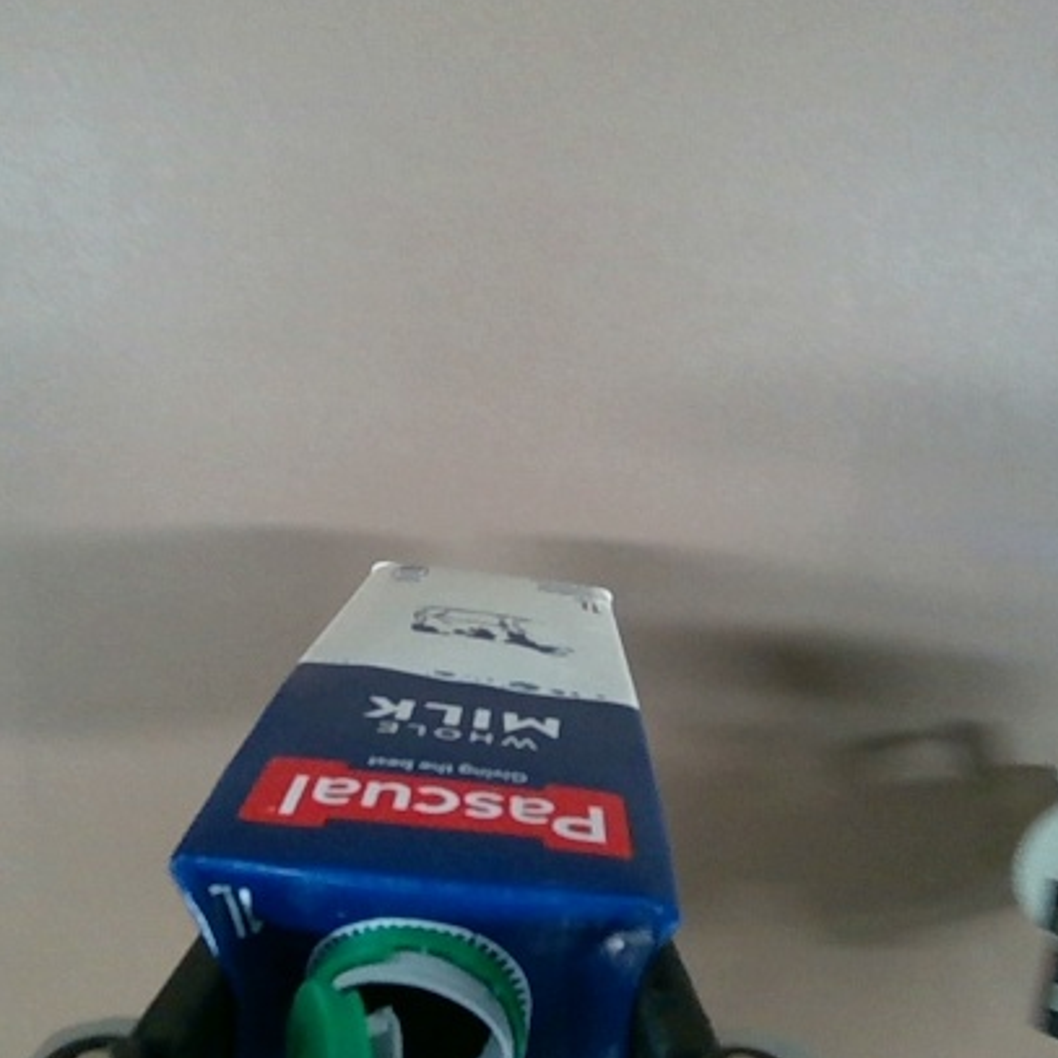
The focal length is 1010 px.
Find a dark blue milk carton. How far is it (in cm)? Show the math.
Pixel: (422, 872)
Opposite edges: (188, 900), (674, 900)
Size in the image = 674 - 188 = 486 px
Physical size ≈ 6.6 cm
Depth = focal length * physical size / size in the image = 1010 * 6.6 / 486 = 13.7 cm
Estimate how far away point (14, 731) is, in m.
0.447
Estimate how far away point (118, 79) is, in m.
0.368
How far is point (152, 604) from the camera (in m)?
0.431
